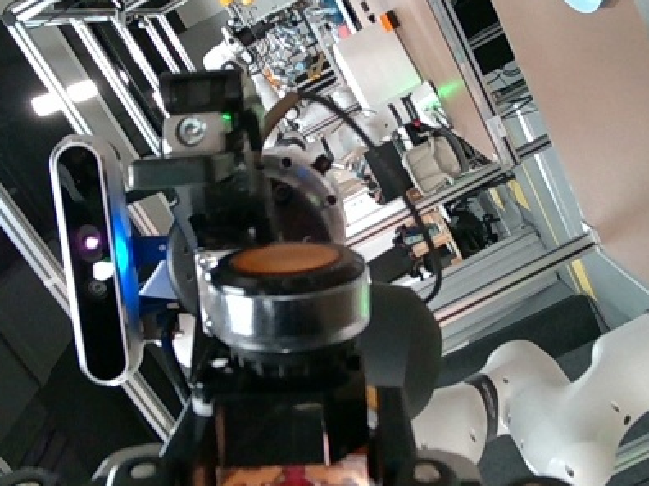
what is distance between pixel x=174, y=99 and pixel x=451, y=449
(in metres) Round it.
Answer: About 0.64 metres apart.
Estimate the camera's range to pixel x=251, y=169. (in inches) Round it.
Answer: About 11 inches from the camera.
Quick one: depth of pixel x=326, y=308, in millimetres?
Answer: Its depth is about 126 millimetres.
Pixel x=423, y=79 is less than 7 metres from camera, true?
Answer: Yes
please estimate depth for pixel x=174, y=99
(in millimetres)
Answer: It's about 283 millimetres away.
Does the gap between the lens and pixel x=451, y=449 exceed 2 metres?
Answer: No
